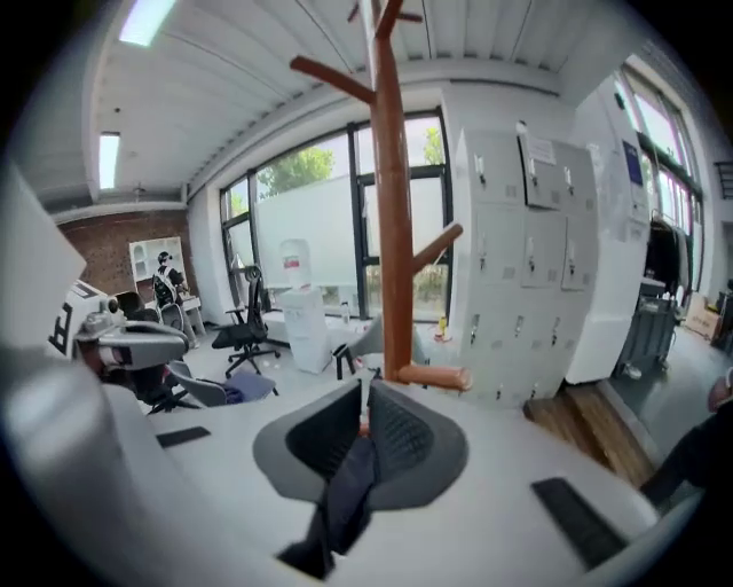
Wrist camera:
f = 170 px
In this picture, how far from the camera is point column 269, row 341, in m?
Somewhere near 2.32m.
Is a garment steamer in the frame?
no
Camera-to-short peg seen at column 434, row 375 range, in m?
The camera is 0.14m from the short peg seen at column 434, row 375.
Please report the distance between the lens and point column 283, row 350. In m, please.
It's about 2.19m away.
